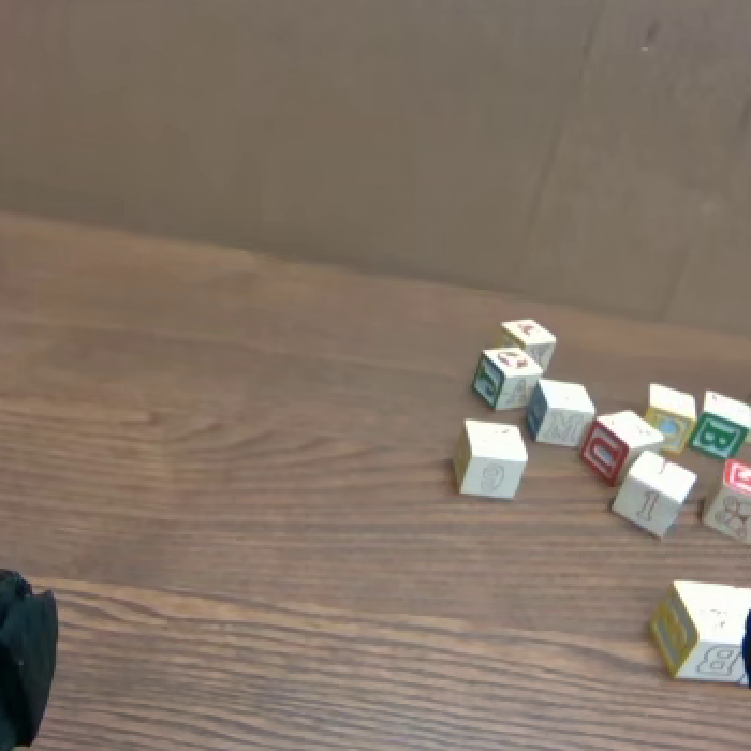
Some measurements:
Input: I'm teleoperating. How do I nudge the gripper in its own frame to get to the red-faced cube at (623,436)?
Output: 14.1 cm right, then 13.9 cm down, then 27.0 cm forward
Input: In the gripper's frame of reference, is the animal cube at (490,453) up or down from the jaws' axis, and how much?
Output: 12.8 cm down
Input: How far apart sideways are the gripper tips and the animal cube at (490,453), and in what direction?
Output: 5.9 cm right
